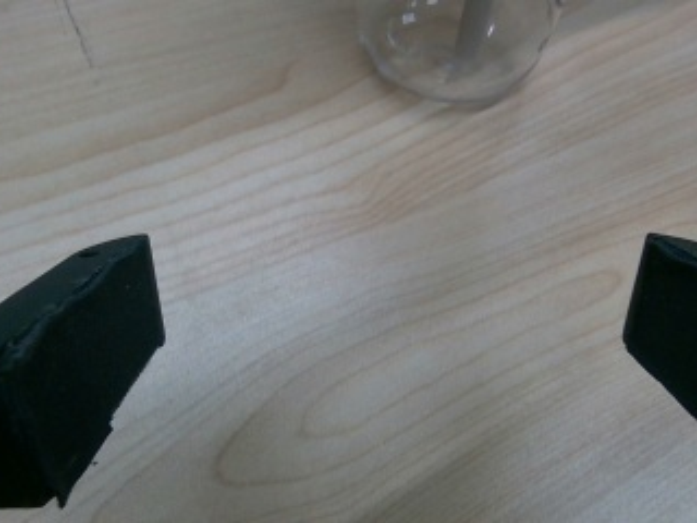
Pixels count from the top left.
**Question:** Give me the range from the camera to pixel (652, 277). Answer in metres.
**Answer:** 0.078 metres

**Question:** Give me the range from the camera to pixel (192, 375). Answer in metres.
**Answer:** 0.124 metres

**Question:** Give me the range from the camera to pixel (432, 301). Answer in metres.
**Answer:** 0.139 metres

**Question:** Give me the range from the camera to pixel (105, 282). Answer in metres.
**Answer:** 0.071 metres

**Question:** Give me the range from the camera to pixel (253, 454). Answer in metres.
**Answer:** 0.114 metres

**Question:** Give me the range from the camera to pixel (661, 295). Answer in metres.
**Answer:** 0.076 metres

**Question:** How far away from the viewer does pixel (508, 500) sit? Answer in metres.
**Answer:** 0.111 metres

**Question:** Determine the distance from pixel (661, 295) to pixel (432, 301). Answer in metres.
**Answer:** 0.068 metres

